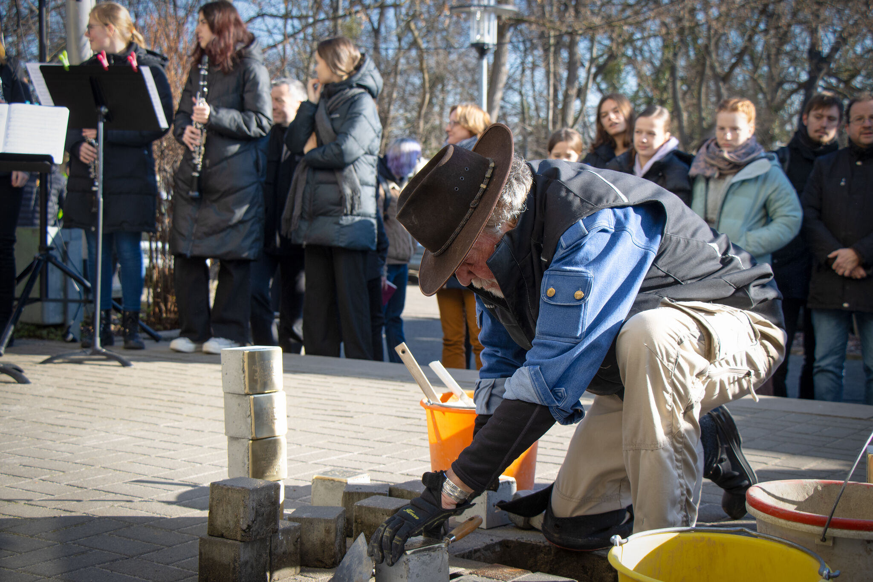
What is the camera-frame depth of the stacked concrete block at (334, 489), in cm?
281.1
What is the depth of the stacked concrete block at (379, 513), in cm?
249.8
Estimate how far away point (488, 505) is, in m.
2.891
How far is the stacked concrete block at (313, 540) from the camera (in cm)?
250.0
